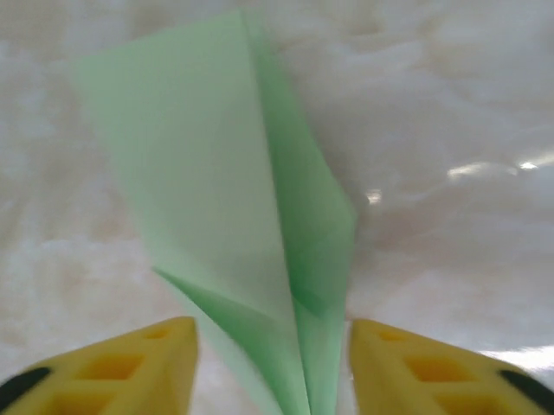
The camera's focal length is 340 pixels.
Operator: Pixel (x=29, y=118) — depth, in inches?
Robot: Roughly 7.3 in.
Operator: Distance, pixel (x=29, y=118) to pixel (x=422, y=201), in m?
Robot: Roughly 0.204 m.
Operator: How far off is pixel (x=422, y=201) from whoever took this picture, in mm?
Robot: Roughly 123 mm.
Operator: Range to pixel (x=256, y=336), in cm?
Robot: Roughly 14.8 cm.
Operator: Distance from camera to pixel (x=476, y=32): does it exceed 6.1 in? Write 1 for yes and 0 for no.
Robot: 0
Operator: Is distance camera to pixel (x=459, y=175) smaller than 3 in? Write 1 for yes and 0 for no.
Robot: 0
